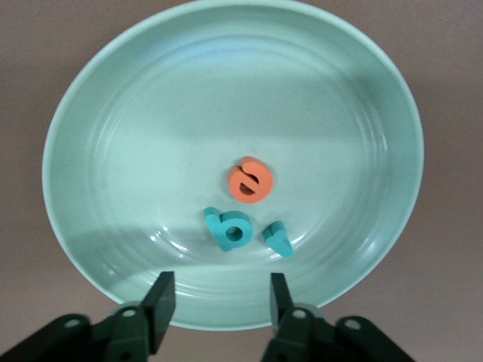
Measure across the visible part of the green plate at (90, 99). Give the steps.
Actual size ≈ 19.0 cm
Opposite edges: (42, 165), (423, 165)
Size in pixels = 423 - 42 = 381 px
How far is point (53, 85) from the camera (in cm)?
14.3
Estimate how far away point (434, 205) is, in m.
0.21
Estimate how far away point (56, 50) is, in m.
0.14
